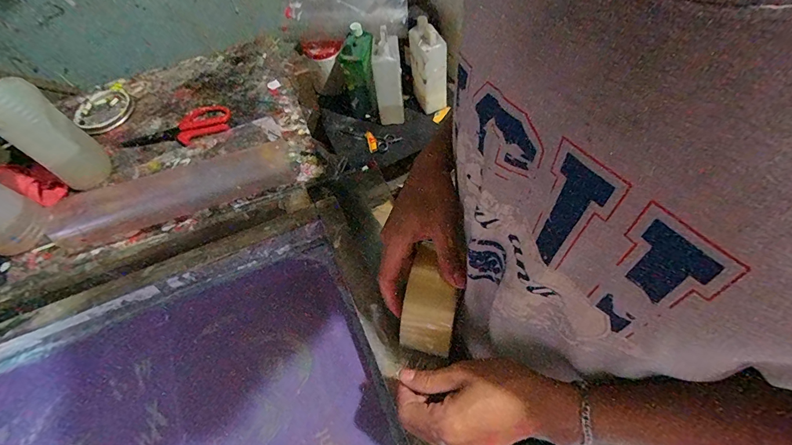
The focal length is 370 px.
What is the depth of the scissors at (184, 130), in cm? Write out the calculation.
Edge pixels: (124, 147), (226, 107)
Real size across the view ≈ 18.4 cm
Apparent size = √((226 − 124)² + (147 − 107)²) = 110 px
Distance from the camera = focal length × real size / apparent size = 370 × 18.4 / 110 = 61.9 cm
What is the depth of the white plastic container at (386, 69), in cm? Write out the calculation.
Edge pixels: (383, 25), (391, 124)
Real size across the view ≈ 23.9 cm
Apparent size = √((391 − 383)² + (124 − 25)²) = 99 px
Distance from the camera = focal length × real size / apparent size = 370 × 23.9 / 99 = 89.3 cm
